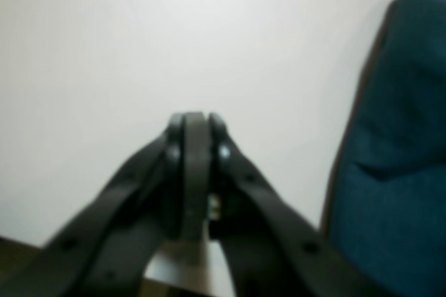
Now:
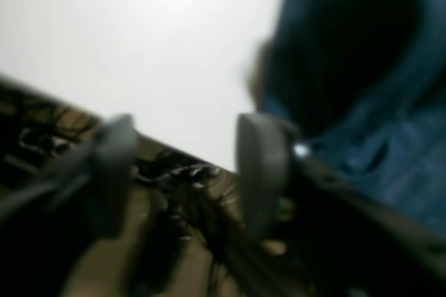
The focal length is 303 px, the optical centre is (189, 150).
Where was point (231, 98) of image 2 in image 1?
hidden
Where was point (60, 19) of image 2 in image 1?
[49, 143]
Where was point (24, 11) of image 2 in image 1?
[3, 138]
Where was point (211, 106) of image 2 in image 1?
hidden
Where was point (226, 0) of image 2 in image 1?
[283, 91]
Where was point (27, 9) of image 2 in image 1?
[6, 136]
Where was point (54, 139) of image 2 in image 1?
hidden
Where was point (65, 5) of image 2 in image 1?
[54, 124]
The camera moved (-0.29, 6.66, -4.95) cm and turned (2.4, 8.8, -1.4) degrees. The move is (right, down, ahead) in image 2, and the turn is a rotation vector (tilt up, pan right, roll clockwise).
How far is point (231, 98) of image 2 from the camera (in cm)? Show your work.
Same point in image 1: hidden, so can't triangulate
Depth ~ 17.6 cm
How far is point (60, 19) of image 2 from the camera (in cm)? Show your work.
Same point in image 1: (49, 143)
Lens distortion: small
Without the rotation = (49, 143) rotated by (-2.4, -8.8, 1.4) degrees = (-12, 151)
Parallax in y = 151 - 19 = 132 px
Pixels from centre = 151 - 150 = 1 px
Depth = (focal length * move down - pixels from centre * move ahead) / parallax = (303 * 6.66 - 1 * (-4.95)) / 132 = (2017.98 - (-4.95)) / 132 = 2022.93 / 132 = 15.3 cm
